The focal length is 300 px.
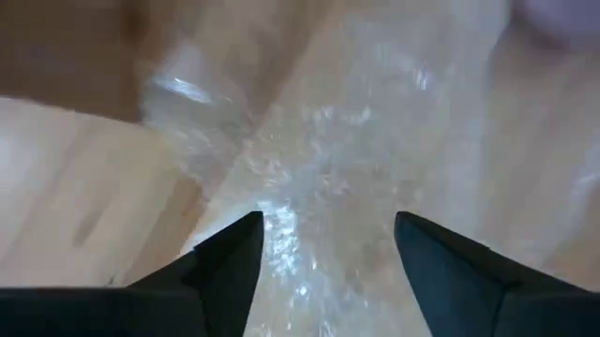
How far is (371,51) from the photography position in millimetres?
189

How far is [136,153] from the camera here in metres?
0.19

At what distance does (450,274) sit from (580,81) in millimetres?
199

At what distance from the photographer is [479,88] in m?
0.19

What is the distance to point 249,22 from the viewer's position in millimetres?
186

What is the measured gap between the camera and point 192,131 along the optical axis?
186 mm

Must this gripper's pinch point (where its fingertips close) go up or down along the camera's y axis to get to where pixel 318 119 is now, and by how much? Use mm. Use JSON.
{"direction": "up", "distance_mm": 52}

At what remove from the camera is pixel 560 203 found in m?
0.19

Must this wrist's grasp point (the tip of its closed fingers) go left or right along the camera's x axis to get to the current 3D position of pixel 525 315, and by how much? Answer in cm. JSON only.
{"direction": "right", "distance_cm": 2.9}

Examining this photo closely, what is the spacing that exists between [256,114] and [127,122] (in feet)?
0.25

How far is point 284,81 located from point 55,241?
173 millimetres

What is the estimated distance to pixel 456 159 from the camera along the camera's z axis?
191 mm

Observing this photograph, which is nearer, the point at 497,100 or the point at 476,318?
the point at 476,318

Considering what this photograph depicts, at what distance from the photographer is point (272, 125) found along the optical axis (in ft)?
0.61

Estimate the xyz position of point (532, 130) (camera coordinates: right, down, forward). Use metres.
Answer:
(0.146, -0.026, 0.190)

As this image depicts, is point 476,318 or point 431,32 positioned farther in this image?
point 431,32

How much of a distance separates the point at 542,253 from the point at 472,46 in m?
0.14

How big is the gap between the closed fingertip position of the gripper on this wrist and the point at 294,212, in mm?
80

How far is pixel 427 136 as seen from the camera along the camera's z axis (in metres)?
0.19

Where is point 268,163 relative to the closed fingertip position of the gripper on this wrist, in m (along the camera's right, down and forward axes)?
(-0.031, -0.024, 0.078)

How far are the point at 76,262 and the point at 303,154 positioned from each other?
0.513 ft

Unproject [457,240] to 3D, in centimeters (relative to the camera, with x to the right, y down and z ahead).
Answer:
(4.2, 1.8, 8.1)

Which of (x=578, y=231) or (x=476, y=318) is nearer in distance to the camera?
(x=476, y=318)

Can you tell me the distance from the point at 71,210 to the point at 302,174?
145mm

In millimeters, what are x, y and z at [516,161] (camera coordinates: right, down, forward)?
(135, -7, 191)
